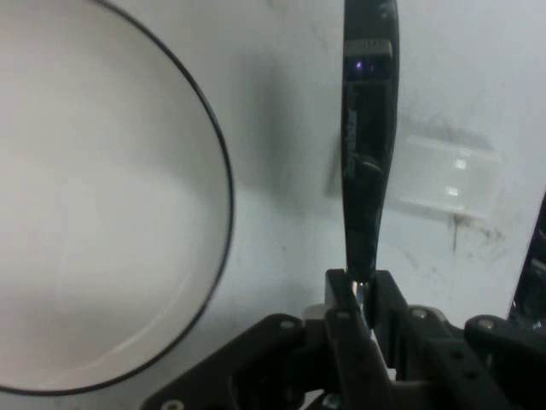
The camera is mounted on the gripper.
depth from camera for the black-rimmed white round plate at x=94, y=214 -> 26.0 cm
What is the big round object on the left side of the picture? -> A white plate with a black rim
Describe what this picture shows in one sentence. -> A black robot gripper holds a utensil with a dark handle over a white surface, next to a white round dish with a dark rim and a small white translucent object.
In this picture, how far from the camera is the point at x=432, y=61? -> 25.3 cm
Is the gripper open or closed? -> The gripper is closed around a thin object.
